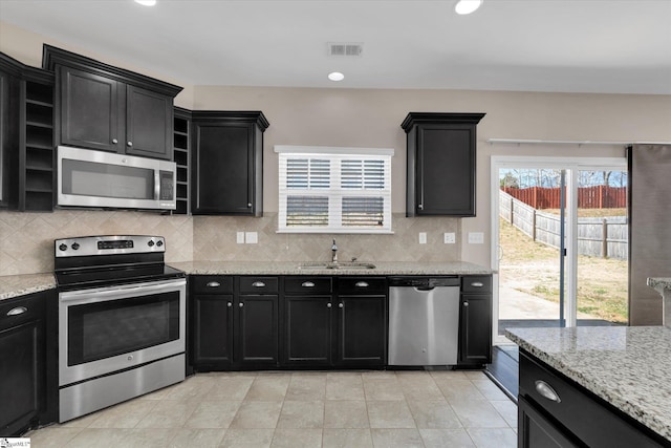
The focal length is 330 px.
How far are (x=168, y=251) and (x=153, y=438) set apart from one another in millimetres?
1830

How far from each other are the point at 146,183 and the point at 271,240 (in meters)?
1.33

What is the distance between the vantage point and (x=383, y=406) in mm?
2445

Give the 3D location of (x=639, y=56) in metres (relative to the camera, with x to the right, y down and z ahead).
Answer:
(2.74, -1.51, 2.96)

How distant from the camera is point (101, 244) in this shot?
2736 millimetres

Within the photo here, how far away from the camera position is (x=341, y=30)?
8.62 feet

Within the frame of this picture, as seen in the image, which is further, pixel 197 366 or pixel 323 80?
pixel 323 80

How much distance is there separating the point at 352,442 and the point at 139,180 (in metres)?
2.57

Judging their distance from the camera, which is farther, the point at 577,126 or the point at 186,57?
the point at 577,126

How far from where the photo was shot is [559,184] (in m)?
3.79

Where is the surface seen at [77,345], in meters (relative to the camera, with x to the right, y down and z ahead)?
(-1.77, 0.83, 2.25)

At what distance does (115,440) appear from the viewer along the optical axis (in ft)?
6.77

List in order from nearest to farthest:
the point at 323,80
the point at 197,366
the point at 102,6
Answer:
the point at 102,6, the point at 197,366, the point at 323,80

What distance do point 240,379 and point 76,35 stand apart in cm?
322

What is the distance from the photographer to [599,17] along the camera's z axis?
7.95 feet

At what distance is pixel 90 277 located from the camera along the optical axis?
96.7 inches

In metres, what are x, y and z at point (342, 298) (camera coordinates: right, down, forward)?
(0.06, 0.67, 2.97)

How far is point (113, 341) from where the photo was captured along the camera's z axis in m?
2.40

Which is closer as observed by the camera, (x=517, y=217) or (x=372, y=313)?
(x=372, y=313)

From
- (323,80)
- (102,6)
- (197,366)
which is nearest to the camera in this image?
(102,6)

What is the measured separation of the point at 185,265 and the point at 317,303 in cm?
135

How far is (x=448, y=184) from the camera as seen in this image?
3330mm

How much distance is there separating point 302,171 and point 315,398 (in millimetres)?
2253
